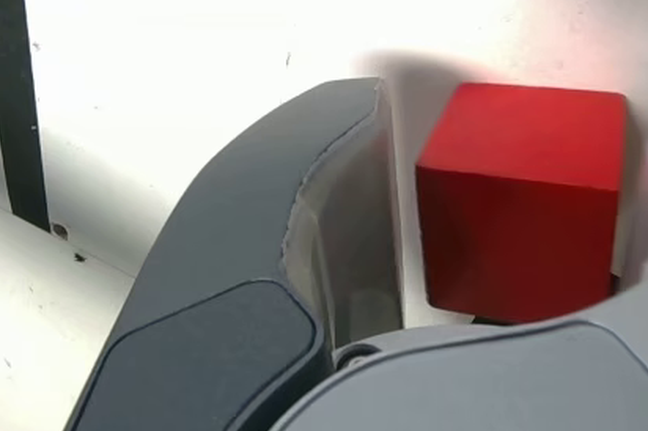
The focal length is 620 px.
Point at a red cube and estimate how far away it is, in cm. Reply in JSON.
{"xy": [518, 172], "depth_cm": 11.8}
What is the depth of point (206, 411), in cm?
6.2
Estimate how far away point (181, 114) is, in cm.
19.6
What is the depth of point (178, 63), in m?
0.19
